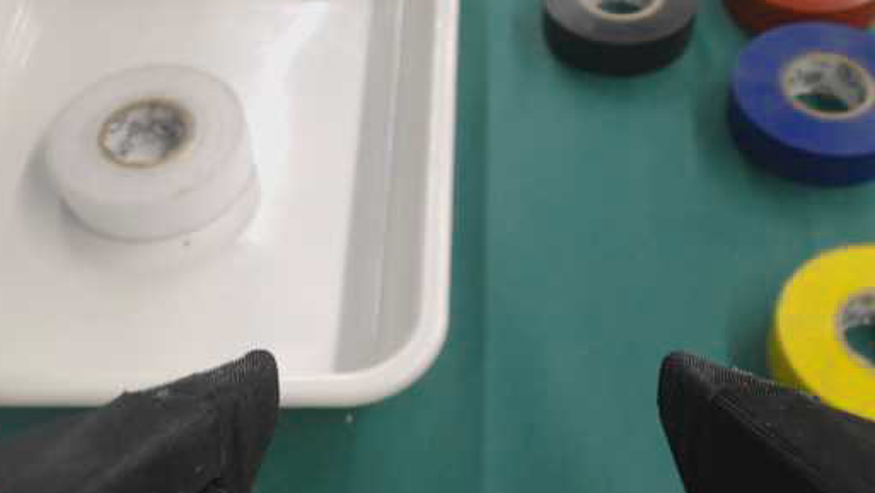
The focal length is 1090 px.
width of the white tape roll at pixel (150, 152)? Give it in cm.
Somewhere near 7.4 cm.
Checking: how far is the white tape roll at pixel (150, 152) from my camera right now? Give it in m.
Depth: 0.432 m.
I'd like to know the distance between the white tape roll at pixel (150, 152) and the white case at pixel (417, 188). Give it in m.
That's roughly 0.117 m.
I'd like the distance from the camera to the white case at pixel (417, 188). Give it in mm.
Depth: 388 mm.
